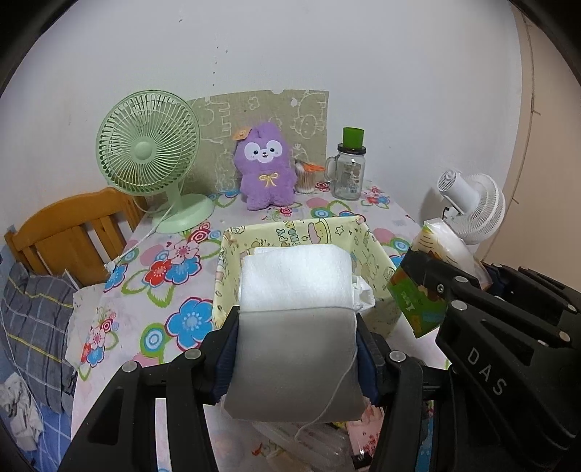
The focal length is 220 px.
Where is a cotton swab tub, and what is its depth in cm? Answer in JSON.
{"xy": [305, 178], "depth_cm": 56.3}
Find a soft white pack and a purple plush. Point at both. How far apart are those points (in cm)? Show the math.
Soft white pack: at (296, 286), depth ≈ 10.1 cm
Purple plush: at (267, 167), depth ≈ 48.7 cm
Gap across the image ≈ 22.3 cm
Depth gap = 48.7 - 10.1 = 38.6 cm
Distance = sqrt(gap across the image^2 + depth gap^2) = sqrt(22.3^2 + 38.6^2) = 44.6 cm
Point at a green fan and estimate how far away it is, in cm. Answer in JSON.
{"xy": [149, 163], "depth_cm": 31.8}
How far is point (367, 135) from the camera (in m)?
0.587
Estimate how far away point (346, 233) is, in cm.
32.2
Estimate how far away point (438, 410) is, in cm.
5.1
